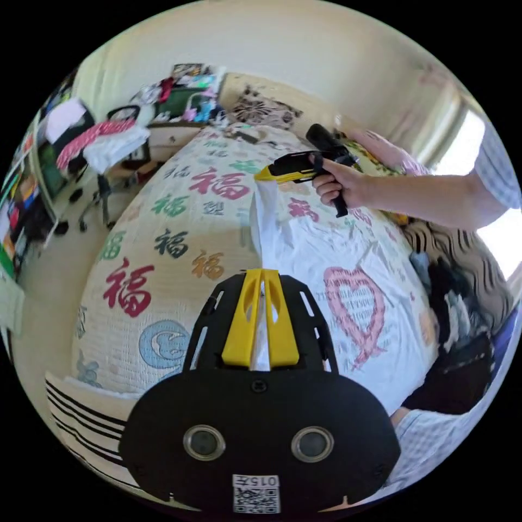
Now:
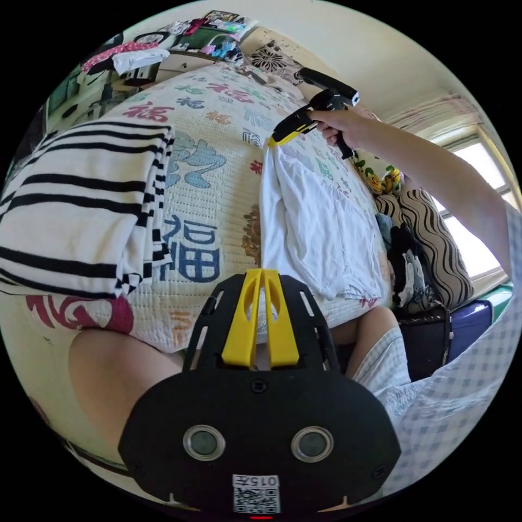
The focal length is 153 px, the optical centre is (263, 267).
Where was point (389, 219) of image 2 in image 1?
[424, 256]
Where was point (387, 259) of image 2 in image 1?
[430, 307]
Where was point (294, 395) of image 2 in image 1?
on the gripper
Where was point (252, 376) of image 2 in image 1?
on the gripper
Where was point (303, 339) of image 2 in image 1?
on the gripper
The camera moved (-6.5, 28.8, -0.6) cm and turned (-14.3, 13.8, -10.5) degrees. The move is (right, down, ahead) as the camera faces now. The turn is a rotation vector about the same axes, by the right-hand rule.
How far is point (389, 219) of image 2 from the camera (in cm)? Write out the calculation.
Same point in image 1: (424, 256)
Lens distortion: too large to triangulate
Depth ≈ 93.1 cm
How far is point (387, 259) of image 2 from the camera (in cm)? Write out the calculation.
Same point in image 1: (430, 307)
Lens distortion: too large to triangulate
Depth ≈ 85.1 cm
